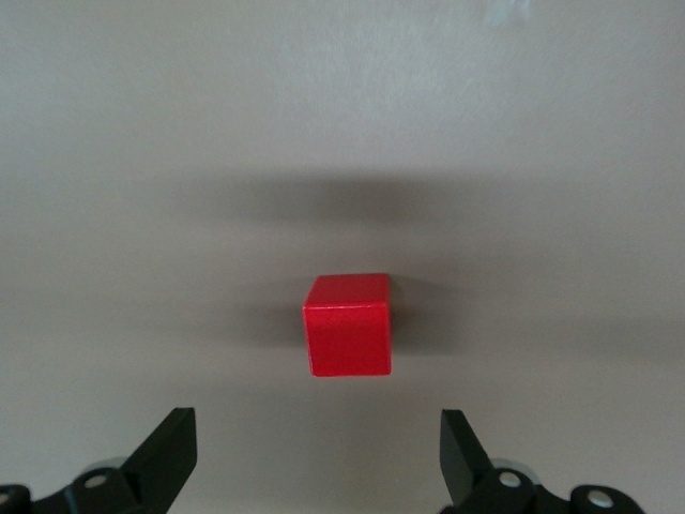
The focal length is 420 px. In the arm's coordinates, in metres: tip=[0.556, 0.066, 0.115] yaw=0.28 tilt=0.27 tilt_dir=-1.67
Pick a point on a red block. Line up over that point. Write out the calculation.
Red block: at (346, 311)
Spot straight below the gripper: (342, 321)
Gap right in the image ≈ 0.003 m
Gap up in the image ≈ 0.006 m
Image right, in the arm's axes = (cos(yaw), sin(yaw)) = (cos(0.28), sin(0.28)) = (0.961, 0.276)
Image up, in the arm's axes = (-sin(yaw), cos(yaw)) = (-0.276, 0.961)
Move = gap right × image right + gap up × image up = 0.003 × (0.961, 0.276) + 0.006 × (-0.276, 0.961) = (0.001, 0.007) m
Goal = tip + move = (0.556, 0.066) + (0.001, 0.007) = (0.557, 0.073) m
Length of the move = √(0.001² + 0.007²) = 0.007 m
Lined up before moving (within 0.02 m)? 0.007 < 0.02, so yes
